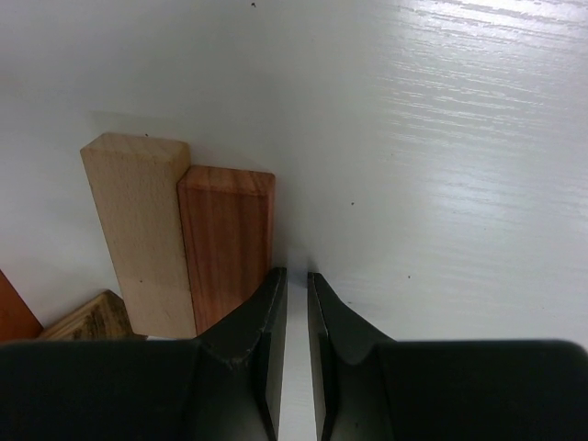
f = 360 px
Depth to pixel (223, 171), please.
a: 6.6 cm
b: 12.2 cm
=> b
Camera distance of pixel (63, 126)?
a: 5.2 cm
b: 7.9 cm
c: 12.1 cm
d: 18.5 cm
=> c
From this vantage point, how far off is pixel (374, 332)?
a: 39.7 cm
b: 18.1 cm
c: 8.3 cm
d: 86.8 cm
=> c
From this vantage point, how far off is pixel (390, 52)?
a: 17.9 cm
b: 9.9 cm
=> b
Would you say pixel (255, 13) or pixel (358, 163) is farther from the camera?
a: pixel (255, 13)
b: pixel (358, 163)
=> b
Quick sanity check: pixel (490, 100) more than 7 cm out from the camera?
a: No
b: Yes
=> b
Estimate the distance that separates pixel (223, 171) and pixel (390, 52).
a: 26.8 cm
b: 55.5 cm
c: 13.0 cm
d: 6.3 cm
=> d
